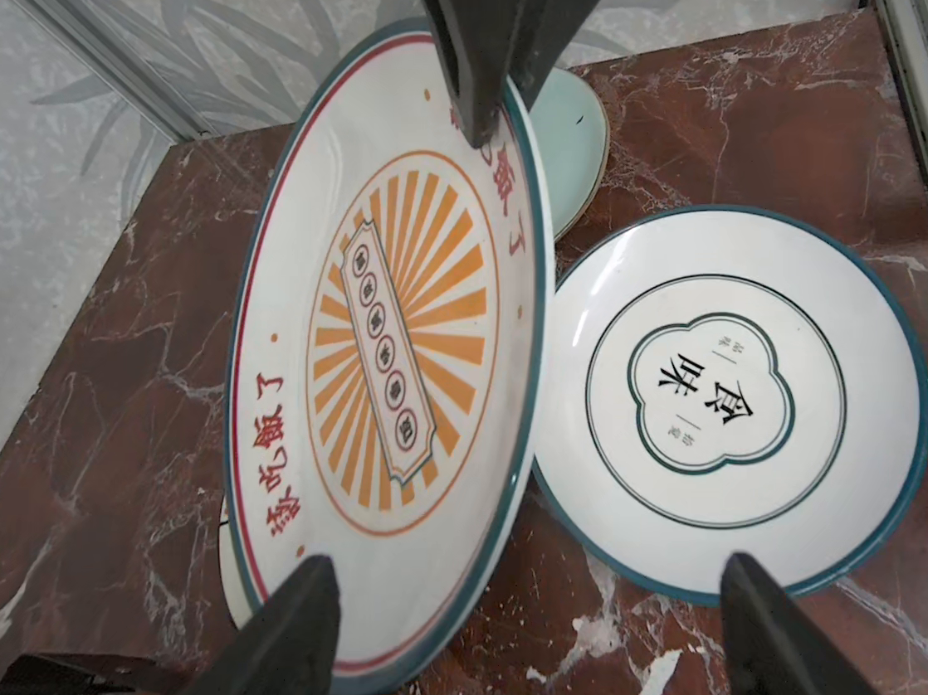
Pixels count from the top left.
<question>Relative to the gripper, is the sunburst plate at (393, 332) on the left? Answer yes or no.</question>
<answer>Yes.</answer>
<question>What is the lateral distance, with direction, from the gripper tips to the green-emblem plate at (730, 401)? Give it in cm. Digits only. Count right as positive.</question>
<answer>+10.7</answer>
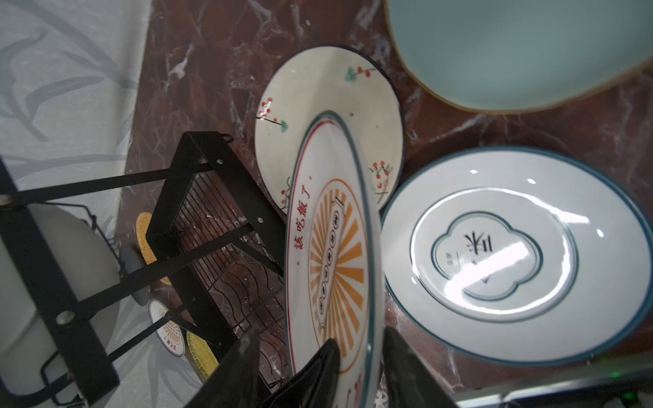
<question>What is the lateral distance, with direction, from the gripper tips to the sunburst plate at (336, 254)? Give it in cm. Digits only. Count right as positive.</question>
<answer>+0.9</answer>
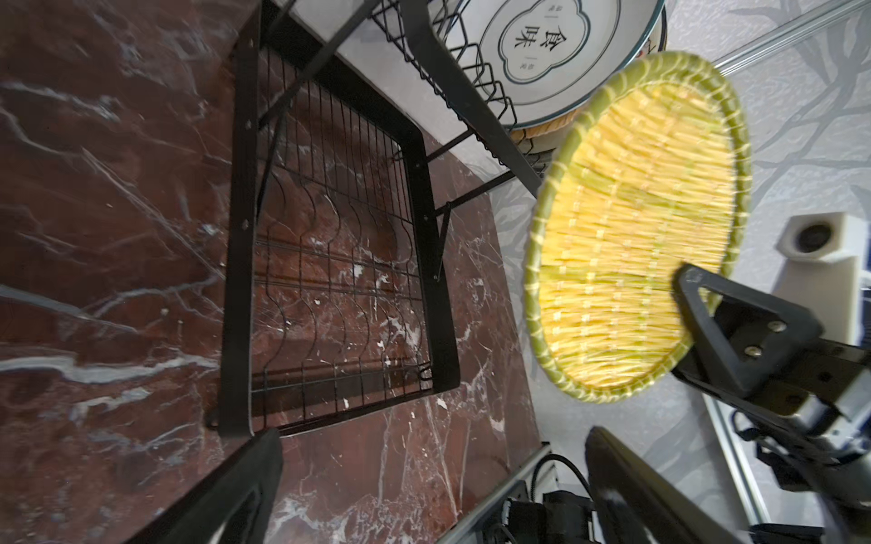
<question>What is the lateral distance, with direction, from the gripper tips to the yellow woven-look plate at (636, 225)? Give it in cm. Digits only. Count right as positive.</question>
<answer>+11.7</answer>
